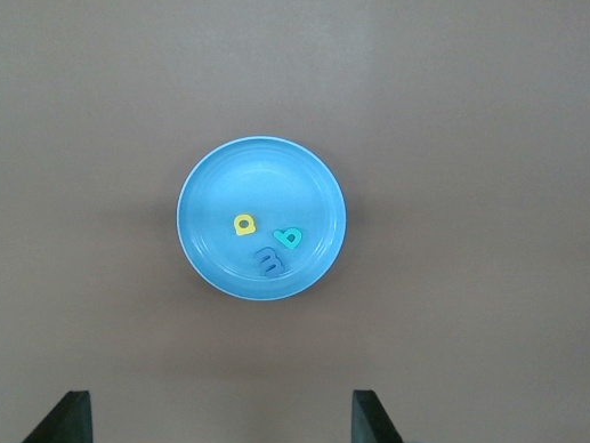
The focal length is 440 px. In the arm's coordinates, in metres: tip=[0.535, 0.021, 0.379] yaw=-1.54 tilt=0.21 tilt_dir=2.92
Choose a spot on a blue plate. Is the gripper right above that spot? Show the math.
Blue plate: at (261, 211)
Where the gripper would land: (258, 194)
Error right in the picture ≈ 0.003 m
Error up in the picture ≈ -0.021 m
Picture right, in the arm's axes = (cos(yaw), sin(yaw)) = (cos(-1.54), sin(-1.54)) = (0.031, -1.000)
Picture up, in the arm's axes = (-sin(yaw), cos(yaw)) = (1.000, 0.031)
Move = error right · picture right + error up · picture up = 0.003 · (0.031, -1.000) + (-0.021) · (1.000, 0.031) = (-0.021, -0.004) m
Goal = tip + move = (0.535, 0.021) + (-0.021, -0.004) = (0.514, 0.017) m
Length of the move = √((-0.021)² + (-0.004)²) = 0.021 m
Lined up (within 0.02 m)? 0.021 ≥ 0.02, so no
